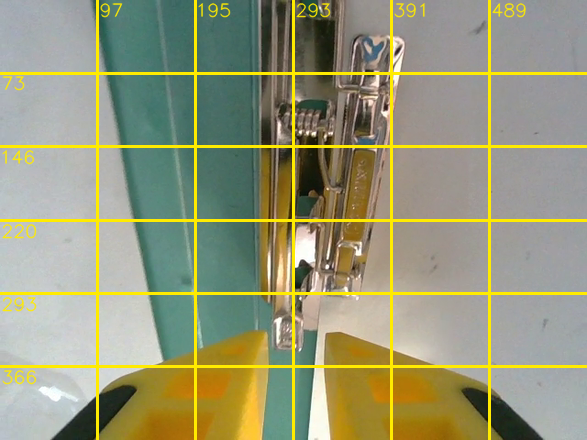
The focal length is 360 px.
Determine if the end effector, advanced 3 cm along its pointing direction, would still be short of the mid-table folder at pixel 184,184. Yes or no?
No

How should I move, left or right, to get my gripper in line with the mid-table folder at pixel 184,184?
left

